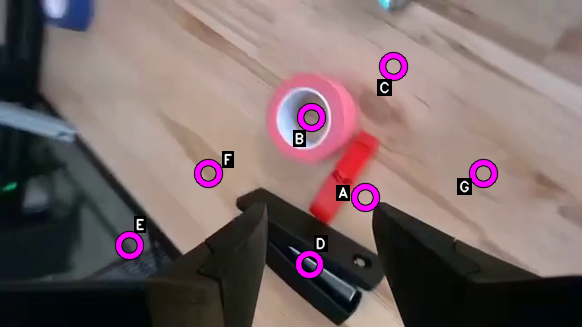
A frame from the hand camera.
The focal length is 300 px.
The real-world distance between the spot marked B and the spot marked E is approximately 318 mm.
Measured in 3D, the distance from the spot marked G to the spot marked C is 87 mm.
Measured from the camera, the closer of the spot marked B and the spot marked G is the spot marked G.
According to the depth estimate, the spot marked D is 215 mm from the camera.
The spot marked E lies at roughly 388 mm from the camera.
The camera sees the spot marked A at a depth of 217 mm.
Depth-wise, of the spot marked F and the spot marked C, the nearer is the spot marked C.
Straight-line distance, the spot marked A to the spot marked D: 64 mm.
